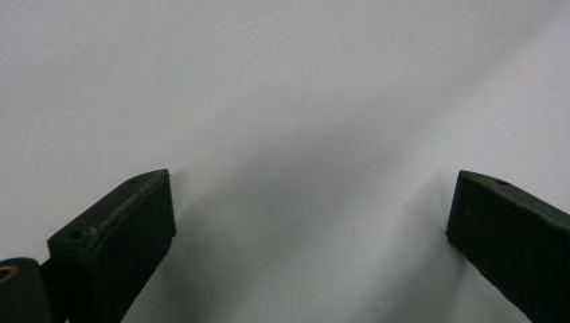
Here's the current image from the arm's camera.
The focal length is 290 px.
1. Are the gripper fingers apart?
Yes, there is a wide gap between them.
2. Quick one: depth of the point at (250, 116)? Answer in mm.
It's roughly 124 millimeters from the lens.
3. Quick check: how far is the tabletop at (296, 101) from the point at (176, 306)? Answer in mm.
It comes to 89 millimeters.
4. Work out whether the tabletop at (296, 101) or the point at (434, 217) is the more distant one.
Looks like the tabletop at (296, 101).
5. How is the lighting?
Dim and soft, with blurry shadows.
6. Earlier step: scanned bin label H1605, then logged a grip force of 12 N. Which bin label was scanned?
The scanned bin label was H1605.
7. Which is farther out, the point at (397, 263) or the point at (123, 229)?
The point at (397, 263) sits farther back.
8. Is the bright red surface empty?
The surface is pale grey rather than red, and nothing is resting on it between the fingers.
